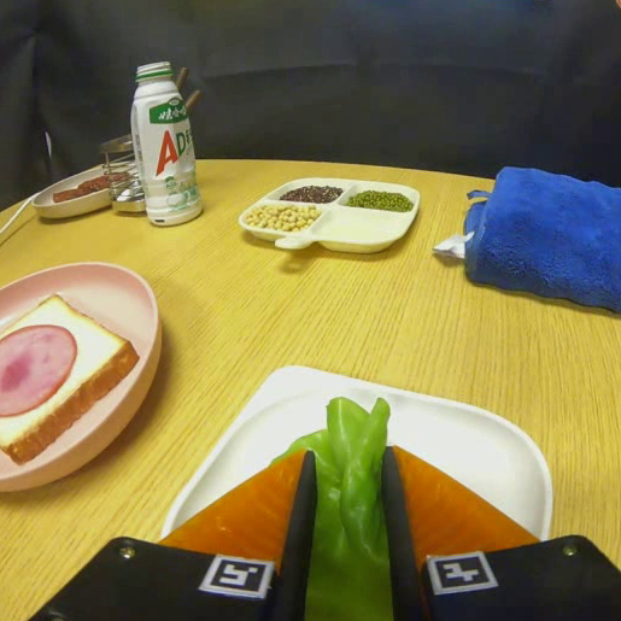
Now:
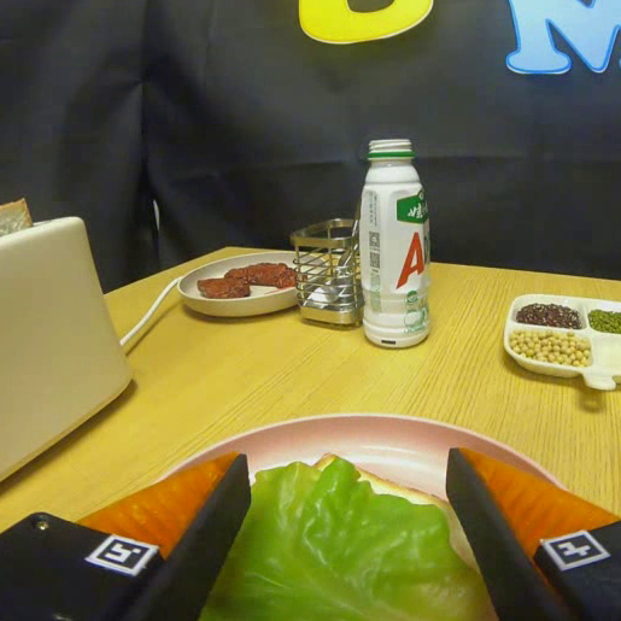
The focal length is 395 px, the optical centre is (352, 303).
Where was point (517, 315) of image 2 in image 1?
[281, 194]
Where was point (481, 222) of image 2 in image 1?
[311, 126]
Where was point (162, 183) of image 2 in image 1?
[52, 119]
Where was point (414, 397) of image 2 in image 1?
[153, 261]
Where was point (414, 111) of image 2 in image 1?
[254, 33]
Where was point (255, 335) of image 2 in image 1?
[76, 228]
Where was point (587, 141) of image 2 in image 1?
[419, 47]
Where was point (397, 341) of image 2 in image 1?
[165, 220]
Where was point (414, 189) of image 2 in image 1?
[166, 98]
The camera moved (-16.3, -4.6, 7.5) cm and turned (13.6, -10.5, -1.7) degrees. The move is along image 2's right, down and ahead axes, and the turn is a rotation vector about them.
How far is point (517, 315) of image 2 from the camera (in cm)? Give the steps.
Match in image 1: (281, 194)
Lens distortion: too large to triangulate
Depth ≈ 37.1 cm
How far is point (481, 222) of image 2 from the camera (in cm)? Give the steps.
Match in image 1: (311, 126)
Lens distortion: too large to triangulate
Depth ≈ 64.7 cm
